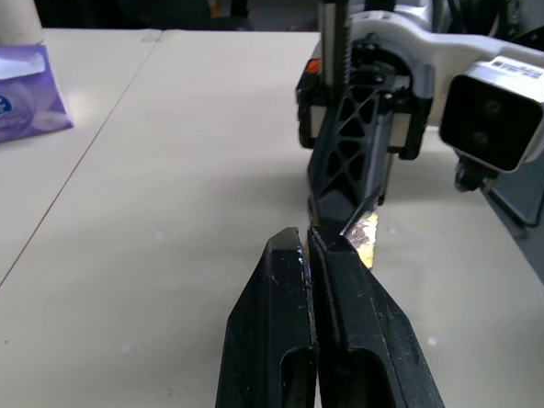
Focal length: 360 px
Is the surface at column 54, row 232 nearer to the point the photo was taken from than the padlock seen at column 368, row 238?

no

Am I right that the surface at column 322, row 398 is closer to the camera than the surface at column 41, row 32, or not?

yes

closest to cam between the surface at column 120, row 83 and the surface at column 517, row 82?

surface at column 517, row 82

what is distance of the surface at column 381, row 153 to the camera
(Unit: cm) Number only.

13.6

